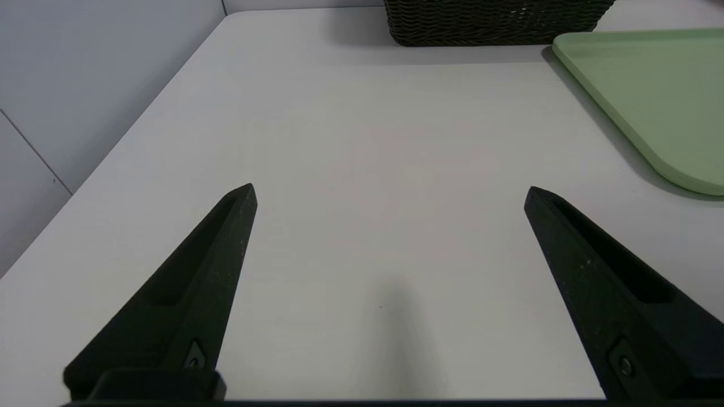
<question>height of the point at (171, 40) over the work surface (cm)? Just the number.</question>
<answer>2.2</answer>
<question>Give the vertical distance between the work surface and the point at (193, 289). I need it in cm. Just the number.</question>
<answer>10.8</answer>
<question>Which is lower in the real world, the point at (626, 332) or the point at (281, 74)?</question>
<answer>point at (281, 74)</answer>
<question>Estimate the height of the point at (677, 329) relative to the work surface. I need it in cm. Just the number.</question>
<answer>10.7</answer>
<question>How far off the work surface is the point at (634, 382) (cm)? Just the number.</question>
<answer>9.4</answer>
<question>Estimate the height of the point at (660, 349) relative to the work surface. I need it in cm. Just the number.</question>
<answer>10.6</answer>
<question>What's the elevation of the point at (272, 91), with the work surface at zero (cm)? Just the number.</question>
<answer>0.0</answer>
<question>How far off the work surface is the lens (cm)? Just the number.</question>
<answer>17.3</answer>
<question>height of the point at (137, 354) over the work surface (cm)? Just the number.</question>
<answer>11.2</answer>
